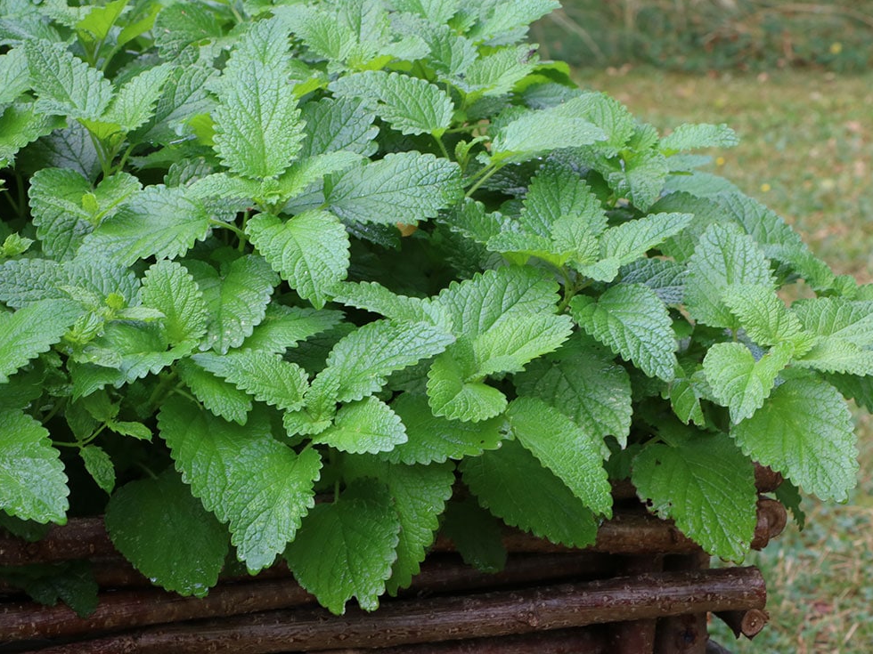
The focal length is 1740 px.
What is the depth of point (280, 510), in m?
0.785
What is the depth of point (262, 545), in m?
0.779
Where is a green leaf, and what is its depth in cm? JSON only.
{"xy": [242, 477], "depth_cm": 80.0}
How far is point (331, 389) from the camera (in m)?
0.816
